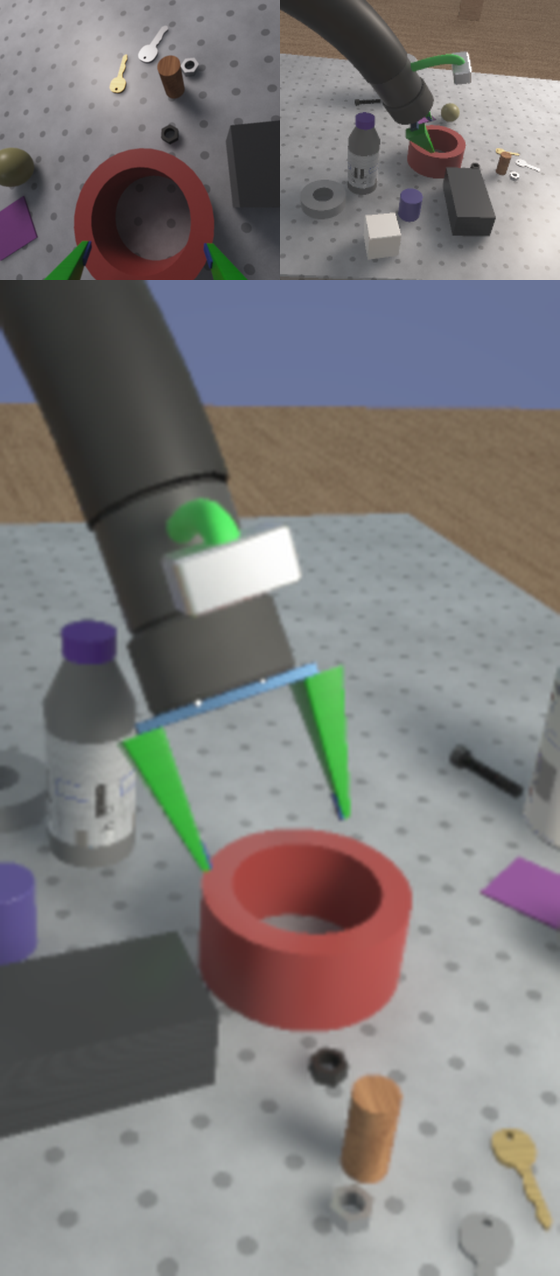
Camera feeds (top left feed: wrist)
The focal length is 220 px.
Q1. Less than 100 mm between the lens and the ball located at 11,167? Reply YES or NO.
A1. NO.

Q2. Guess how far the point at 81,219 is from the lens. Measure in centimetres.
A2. 16.7

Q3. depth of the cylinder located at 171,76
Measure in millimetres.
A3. 191

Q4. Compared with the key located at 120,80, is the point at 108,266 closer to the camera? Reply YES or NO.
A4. YES.

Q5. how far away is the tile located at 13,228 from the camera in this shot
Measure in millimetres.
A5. 235

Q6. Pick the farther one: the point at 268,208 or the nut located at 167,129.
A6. nut located at 167,129

